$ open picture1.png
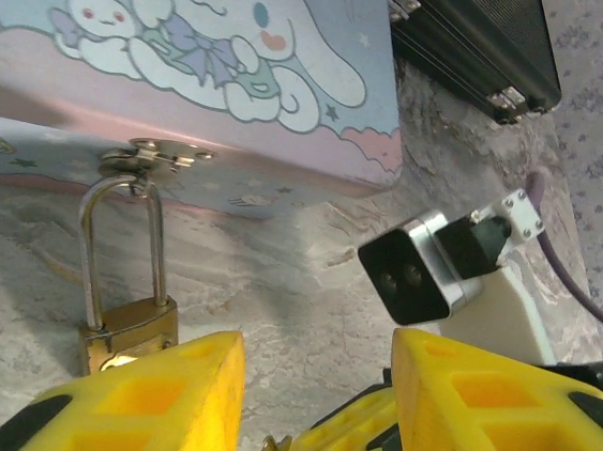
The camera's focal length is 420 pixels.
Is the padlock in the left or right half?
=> left
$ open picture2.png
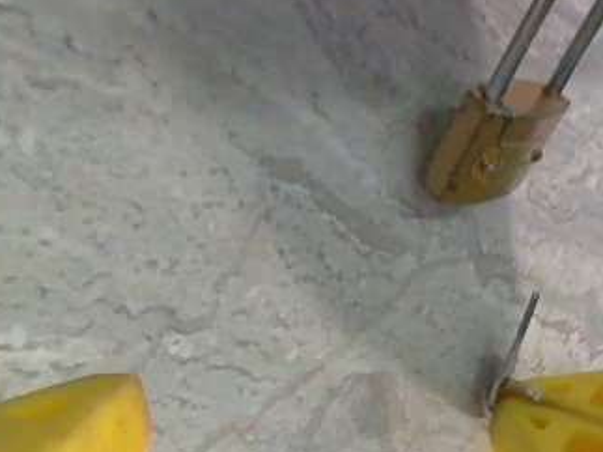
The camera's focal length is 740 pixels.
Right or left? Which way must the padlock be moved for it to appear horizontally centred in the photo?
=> left
